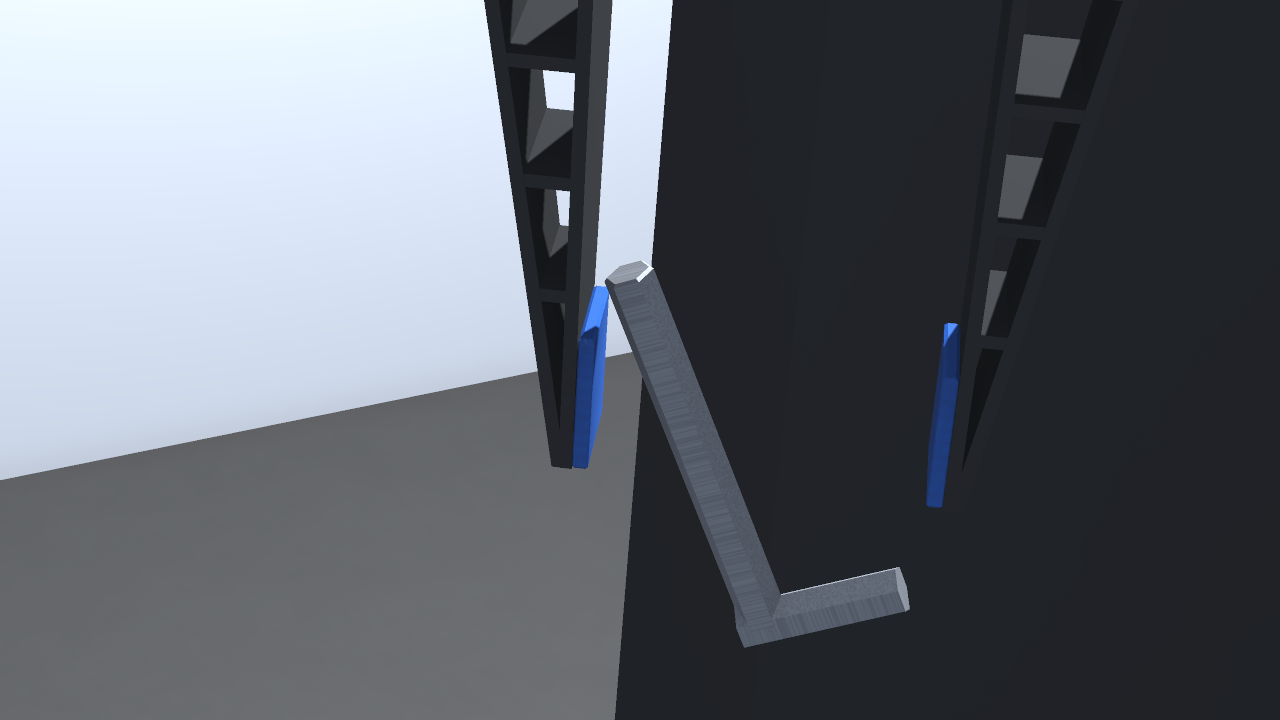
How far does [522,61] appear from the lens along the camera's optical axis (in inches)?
14.16

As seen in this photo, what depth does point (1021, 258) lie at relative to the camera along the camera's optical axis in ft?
1.245

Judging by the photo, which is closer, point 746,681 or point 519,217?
point 519,217

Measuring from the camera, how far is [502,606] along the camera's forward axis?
242.7 cm

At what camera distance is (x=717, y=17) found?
0.820 metres

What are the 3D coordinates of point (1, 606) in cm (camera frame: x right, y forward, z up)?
(-56.0, 237.1, -21.6)

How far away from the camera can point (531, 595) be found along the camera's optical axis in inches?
96.28

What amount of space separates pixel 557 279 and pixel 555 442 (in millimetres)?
26

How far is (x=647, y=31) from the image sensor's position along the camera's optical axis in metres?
2.693

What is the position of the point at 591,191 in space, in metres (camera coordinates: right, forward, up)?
(-0.007, 0.379, 0.024)

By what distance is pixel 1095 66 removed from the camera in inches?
13.95

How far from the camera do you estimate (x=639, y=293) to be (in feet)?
1.262

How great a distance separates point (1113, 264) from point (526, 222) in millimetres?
552

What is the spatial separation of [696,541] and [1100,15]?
54.6 cm

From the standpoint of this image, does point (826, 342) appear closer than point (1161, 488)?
Yes

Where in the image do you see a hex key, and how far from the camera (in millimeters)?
[721, 487], 400 millimeters

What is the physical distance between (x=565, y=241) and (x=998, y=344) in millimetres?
64

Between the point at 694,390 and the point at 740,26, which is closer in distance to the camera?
the point at 694,390
